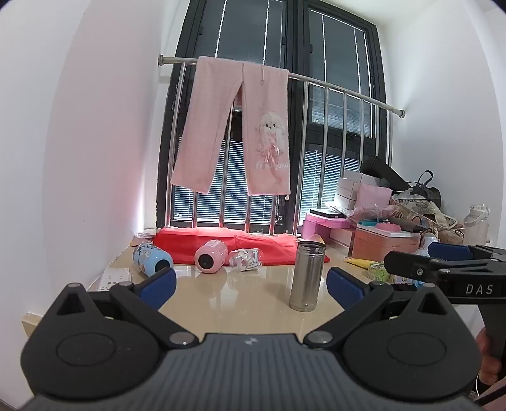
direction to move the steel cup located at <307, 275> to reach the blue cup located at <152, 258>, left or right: left
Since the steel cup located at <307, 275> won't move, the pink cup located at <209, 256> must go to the right in the image to meet it.
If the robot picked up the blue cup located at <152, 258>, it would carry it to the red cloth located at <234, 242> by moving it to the right in the frame.
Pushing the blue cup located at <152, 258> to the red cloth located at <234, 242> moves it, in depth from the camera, farther
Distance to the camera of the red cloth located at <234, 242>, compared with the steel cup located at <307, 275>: farther.
